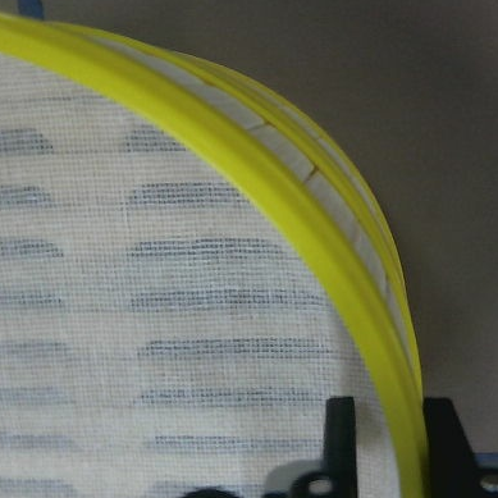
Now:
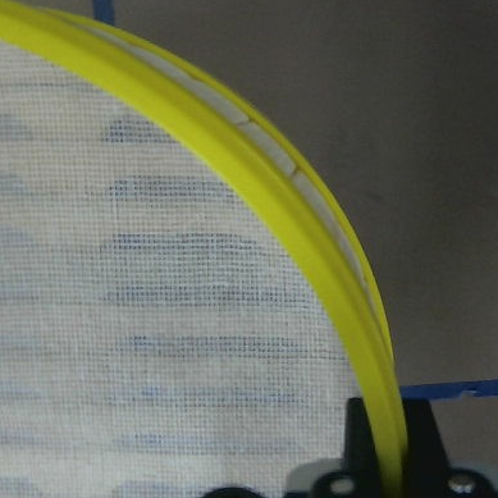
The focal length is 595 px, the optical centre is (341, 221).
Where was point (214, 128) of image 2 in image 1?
moved
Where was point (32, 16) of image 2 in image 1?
moved
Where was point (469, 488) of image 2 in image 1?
on the gripper
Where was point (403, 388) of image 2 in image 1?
out of view
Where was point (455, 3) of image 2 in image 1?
out of view
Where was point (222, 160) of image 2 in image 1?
moved
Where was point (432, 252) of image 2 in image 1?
out of view
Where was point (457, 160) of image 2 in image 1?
out of view
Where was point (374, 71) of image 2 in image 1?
out of view
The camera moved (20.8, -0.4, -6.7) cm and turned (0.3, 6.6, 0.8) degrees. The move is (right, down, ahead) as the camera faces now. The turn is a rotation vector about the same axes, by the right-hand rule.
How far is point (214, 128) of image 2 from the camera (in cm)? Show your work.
In image 1: it moved, so can't triangulate
Estimated depth ≈ 11.3 cm
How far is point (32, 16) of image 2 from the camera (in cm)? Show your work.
In image 1: it moved, so can't triangulate
Estimated depth ≈ 10.9 cm
